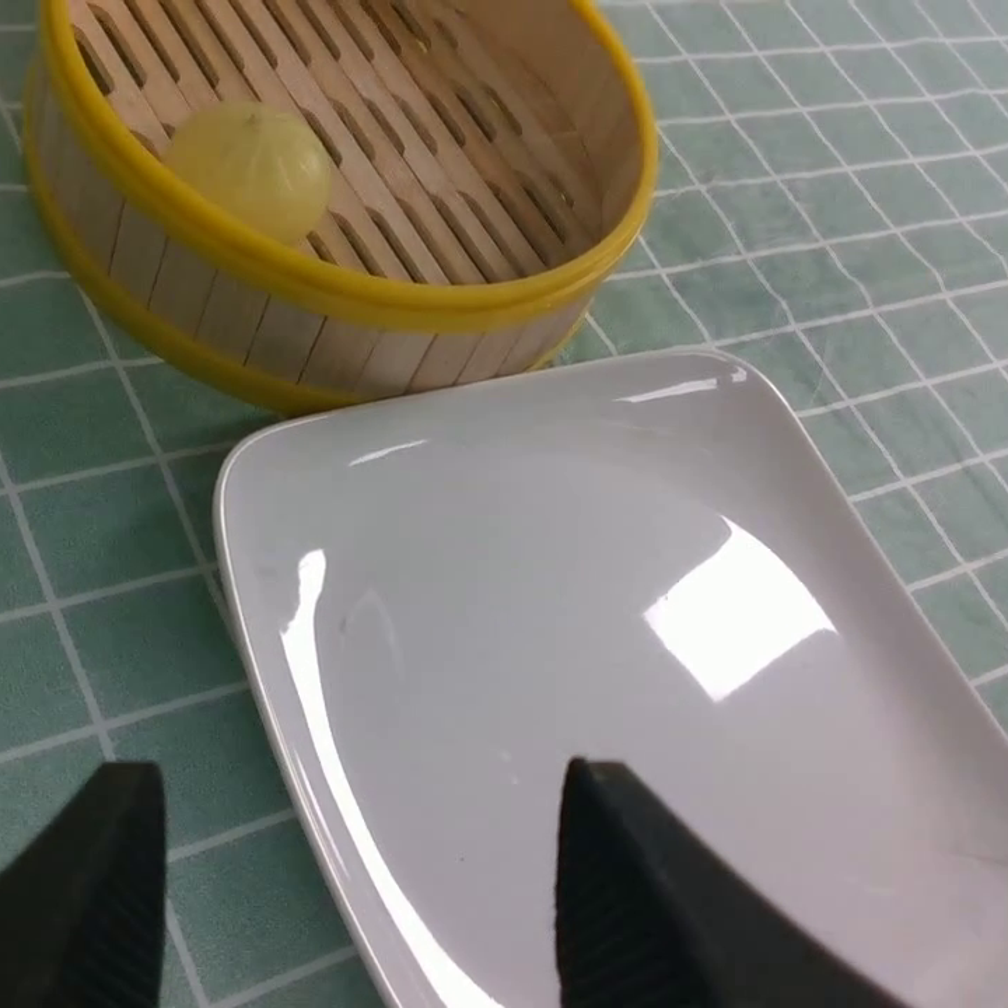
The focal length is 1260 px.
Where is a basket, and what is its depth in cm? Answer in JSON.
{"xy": [473, 107], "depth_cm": 50.6}
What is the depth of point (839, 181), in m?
0.604
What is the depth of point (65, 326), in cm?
42.1
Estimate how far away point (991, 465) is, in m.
0.526
